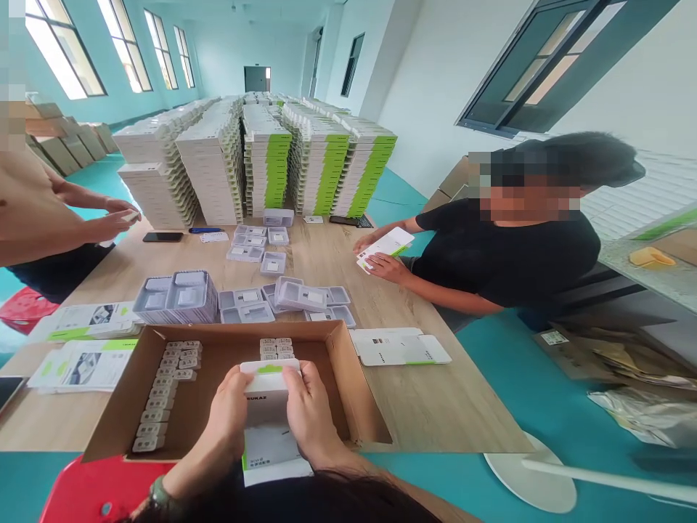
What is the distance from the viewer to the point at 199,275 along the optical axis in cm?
51.5

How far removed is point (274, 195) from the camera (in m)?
0.969

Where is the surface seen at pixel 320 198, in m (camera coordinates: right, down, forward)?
(-0.136, -0.405, 1.100)

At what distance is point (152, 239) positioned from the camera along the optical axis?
0.816 metres

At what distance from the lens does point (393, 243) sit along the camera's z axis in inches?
32.26

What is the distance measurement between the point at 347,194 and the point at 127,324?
109.5 centimetres

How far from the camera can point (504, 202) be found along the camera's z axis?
80.2 centimetres

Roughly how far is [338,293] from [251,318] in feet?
1.029

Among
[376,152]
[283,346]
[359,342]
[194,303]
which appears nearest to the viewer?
[194,303]

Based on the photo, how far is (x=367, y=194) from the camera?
1145 millimetres

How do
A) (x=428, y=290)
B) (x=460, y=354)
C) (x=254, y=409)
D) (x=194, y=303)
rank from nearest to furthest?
(x=254, y=409) → (x=194, y=303) → (x=460, y=354) → (x=428, y=290)

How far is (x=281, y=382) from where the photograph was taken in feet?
1.004

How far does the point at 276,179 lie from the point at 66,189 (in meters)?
0.783

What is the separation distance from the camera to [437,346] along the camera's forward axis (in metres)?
0.741

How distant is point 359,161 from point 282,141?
0.340m

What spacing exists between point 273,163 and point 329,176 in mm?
263

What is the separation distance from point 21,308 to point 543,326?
2987mm

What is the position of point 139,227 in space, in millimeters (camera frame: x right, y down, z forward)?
(-948, -212, 800)

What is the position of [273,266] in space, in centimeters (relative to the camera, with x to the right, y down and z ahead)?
(-27.0, 2.6, 79.4)

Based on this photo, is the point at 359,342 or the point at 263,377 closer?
the point at 263,377

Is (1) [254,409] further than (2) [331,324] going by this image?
No

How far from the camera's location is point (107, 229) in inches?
18.33
